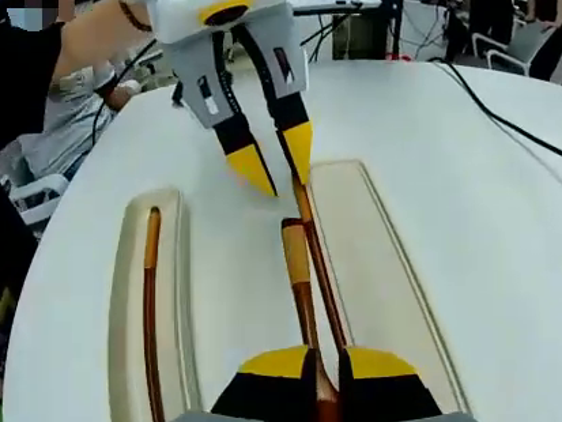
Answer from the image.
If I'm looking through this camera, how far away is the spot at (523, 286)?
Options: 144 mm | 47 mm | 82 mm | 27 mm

144 mm

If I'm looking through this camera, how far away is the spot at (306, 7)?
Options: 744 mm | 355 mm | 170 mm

355 mm

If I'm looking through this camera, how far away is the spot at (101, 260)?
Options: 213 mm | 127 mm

213 mm

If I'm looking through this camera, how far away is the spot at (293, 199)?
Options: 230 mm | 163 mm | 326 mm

230 mm

